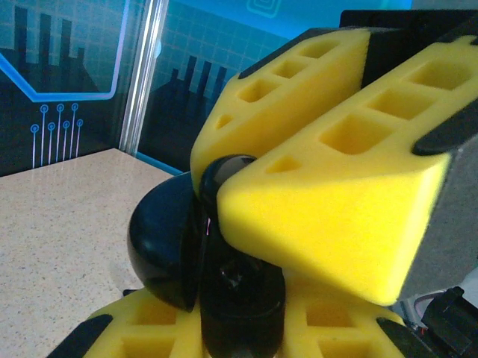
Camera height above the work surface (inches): 13.1
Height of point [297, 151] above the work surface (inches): 12.6
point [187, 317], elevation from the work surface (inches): 11.0
